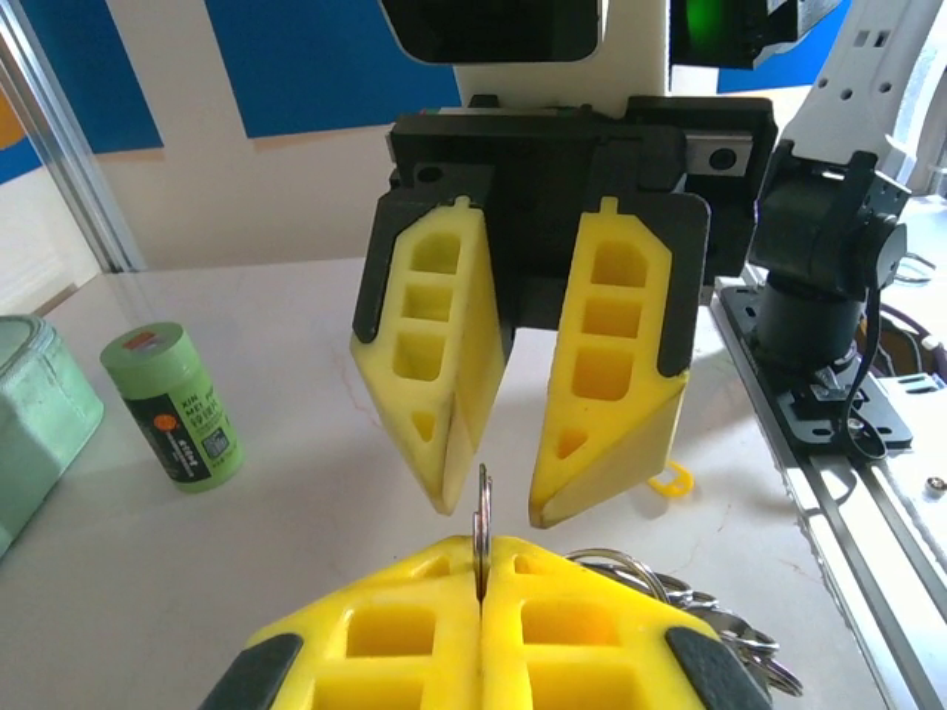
Prompt: How far is it from the fingertips to the green cylinder at <153, 363>?
A: 31.0 centimetres B: 20.1 centimetres
Response: A

Prompt: left or right to line up w/ the pale green case at <51, 410>?
A: left B: right
Response: A

Prompt: How much further along its pointing direction must the tool tip go to reach the level of the pale green case at <51, 410>?
A: 28.2 centimetres B: 55.9 centimetres
Response: A

